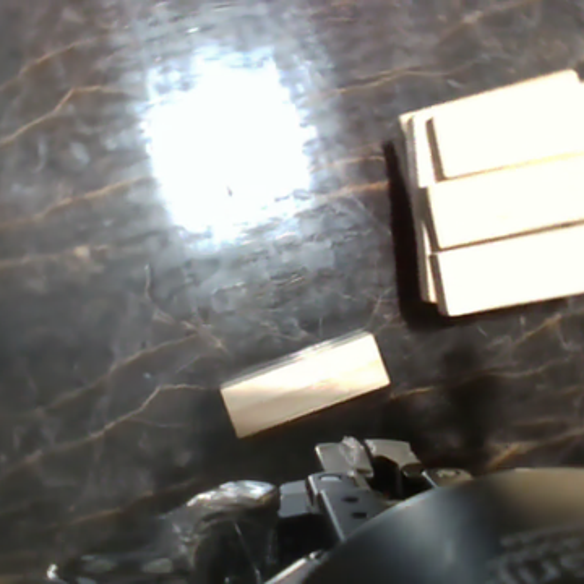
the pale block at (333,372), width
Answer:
28 millimeters
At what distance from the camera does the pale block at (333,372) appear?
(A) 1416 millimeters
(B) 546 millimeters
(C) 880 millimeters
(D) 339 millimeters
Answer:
D
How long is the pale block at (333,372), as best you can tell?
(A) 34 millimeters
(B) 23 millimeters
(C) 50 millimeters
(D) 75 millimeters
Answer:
D
